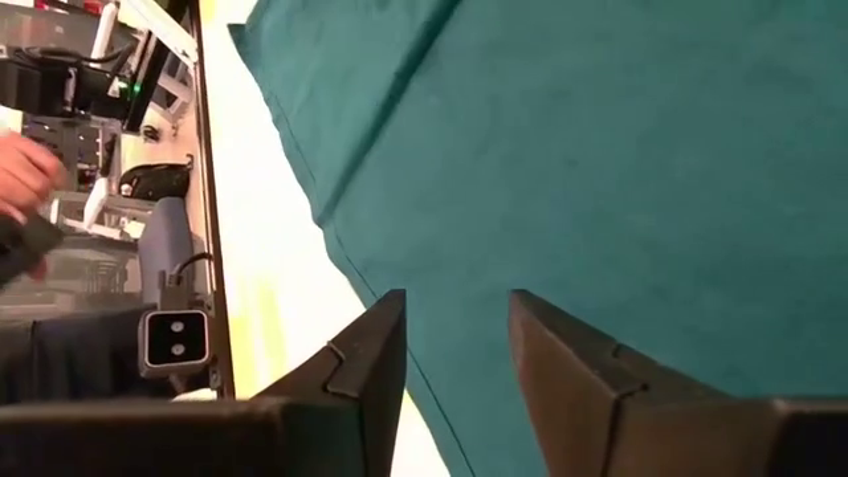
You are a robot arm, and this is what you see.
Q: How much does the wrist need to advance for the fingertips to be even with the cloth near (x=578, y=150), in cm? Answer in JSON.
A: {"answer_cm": 4.8}
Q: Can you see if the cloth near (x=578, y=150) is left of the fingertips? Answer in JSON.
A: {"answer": false}
